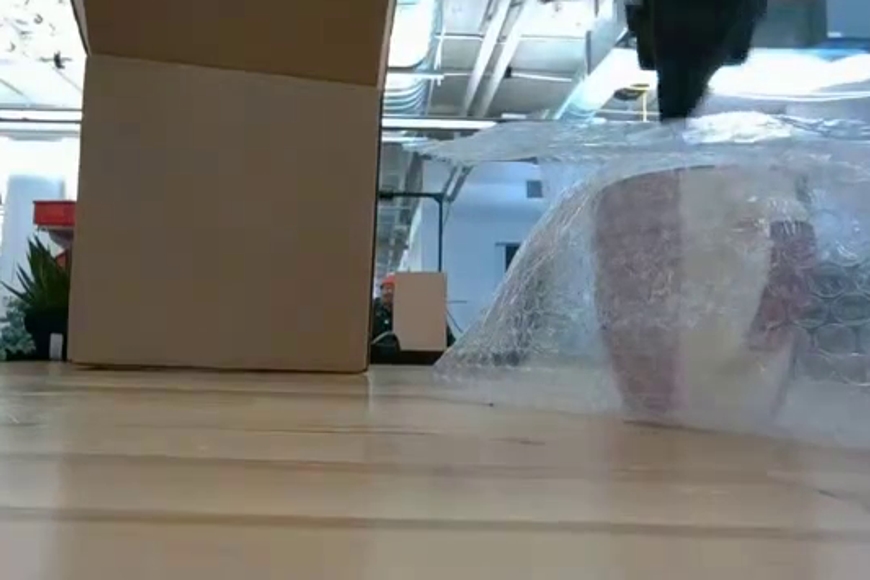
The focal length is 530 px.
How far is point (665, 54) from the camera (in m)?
0.23
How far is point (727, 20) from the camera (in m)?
0.22
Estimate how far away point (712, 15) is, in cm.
21.8
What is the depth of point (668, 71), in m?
0.23
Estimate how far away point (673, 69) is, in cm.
22.7
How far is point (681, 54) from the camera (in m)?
0.23
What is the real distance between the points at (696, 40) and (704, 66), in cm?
1.2
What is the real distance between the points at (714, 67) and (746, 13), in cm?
2.8
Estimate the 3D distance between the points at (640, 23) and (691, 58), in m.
0.06
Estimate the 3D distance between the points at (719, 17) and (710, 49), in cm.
1.3
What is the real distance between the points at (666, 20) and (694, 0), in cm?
1.2
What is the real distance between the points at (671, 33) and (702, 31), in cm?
1.1
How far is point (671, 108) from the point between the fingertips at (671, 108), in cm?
0.2
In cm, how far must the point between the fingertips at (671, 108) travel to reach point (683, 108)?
0.5
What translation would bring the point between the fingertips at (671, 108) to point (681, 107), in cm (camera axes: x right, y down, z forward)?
0.2, 0.1, -0.5
